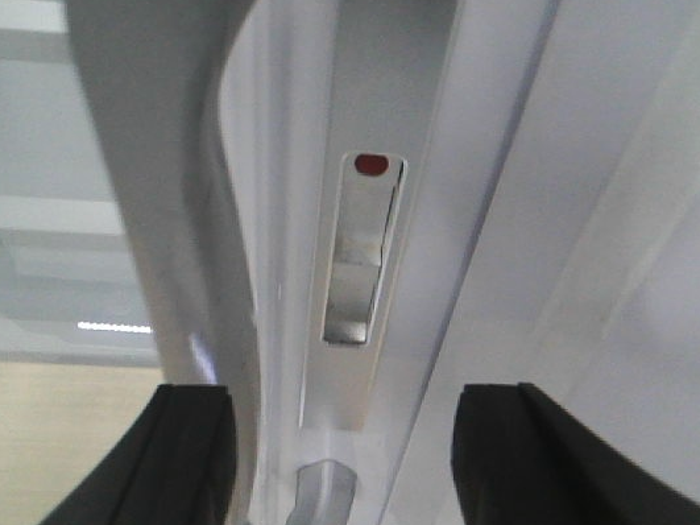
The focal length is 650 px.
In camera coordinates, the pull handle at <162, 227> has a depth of 12.0 cm.
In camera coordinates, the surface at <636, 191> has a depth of 18.0 cm.
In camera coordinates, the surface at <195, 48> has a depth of 9.5 cm.
